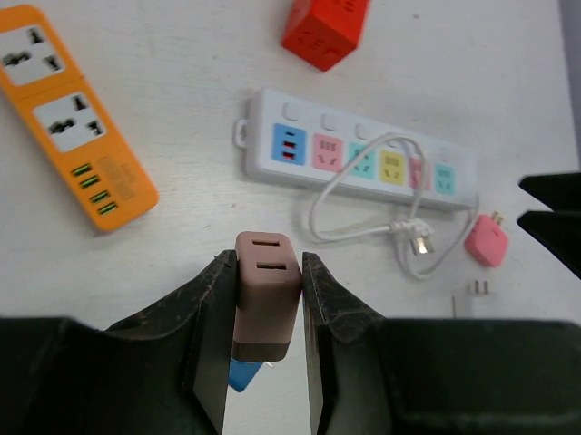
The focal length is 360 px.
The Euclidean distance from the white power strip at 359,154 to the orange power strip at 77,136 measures 24.4 cm.
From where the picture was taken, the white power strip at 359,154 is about 35.4 cm away.
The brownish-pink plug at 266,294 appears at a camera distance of 11.2 cm.
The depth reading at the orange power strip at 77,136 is 24.5 cm.
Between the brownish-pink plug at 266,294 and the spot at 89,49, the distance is 27.5 cm.
